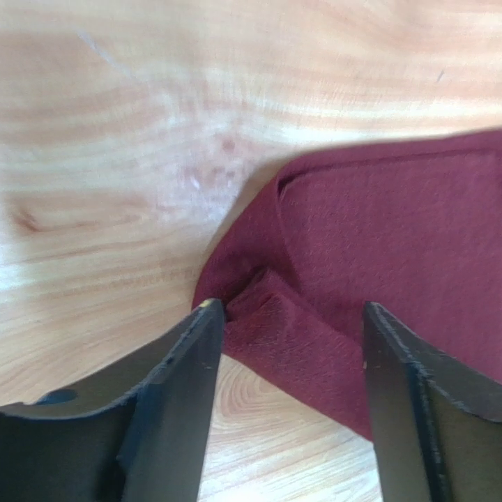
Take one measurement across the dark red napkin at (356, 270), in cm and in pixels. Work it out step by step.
True size: about 14.3 cm
Edges: (342, 423), (369, 145)
Size in the image = sqrt((369 - 342)^2 + (423 - 145)^2) = 279 px
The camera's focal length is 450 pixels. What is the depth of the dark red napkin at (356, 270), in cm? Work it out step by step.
Distance from the camera = focal length * true size / size in the image = 450 * 14.3 / 279 = 23.1 cm
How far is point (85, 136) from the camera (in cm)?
15.7
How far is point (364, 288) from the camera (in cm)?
22.9
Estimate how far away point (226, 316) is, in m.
0.19
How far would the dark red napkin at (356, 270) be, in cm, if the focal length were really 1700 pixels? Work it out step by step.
Distance from the camera = focal length * true size / size in the image = 1700 * 14.3 / 279 = 87.1 cm
